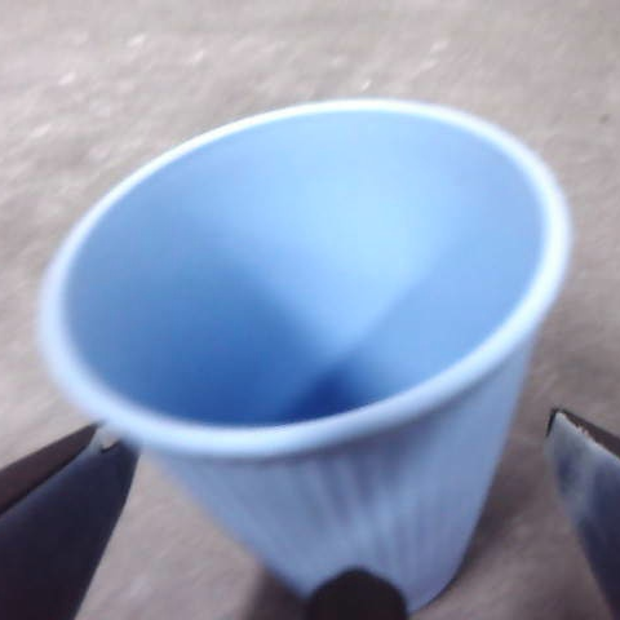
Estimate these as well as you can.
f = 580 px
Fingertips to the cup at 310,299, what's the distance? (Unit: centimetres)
Approx. 3.3 cm

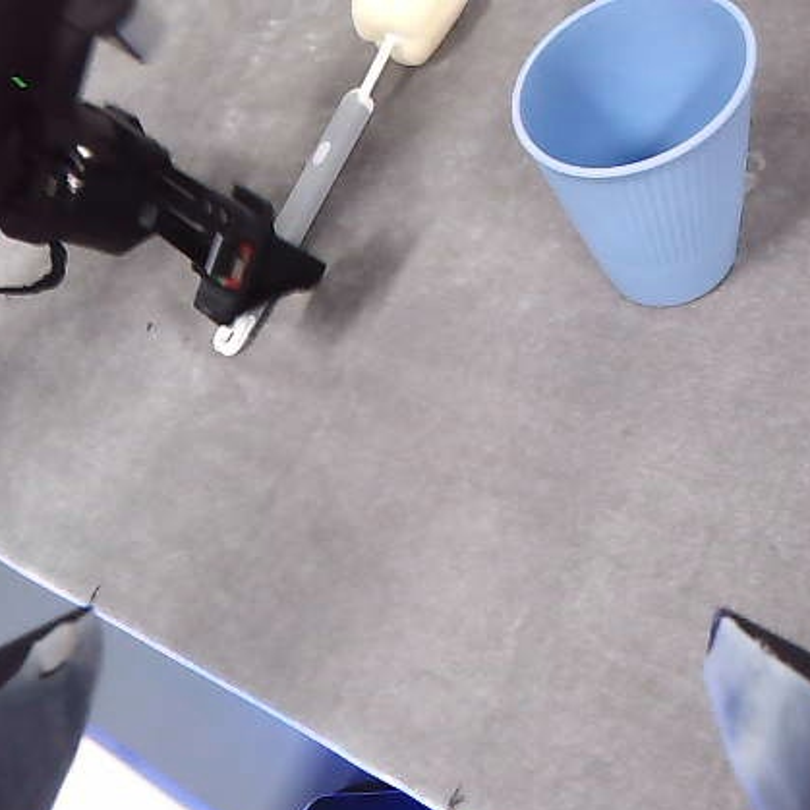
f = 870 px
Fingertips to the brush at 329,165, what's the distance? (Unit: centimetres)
Approx. 39.7 cm

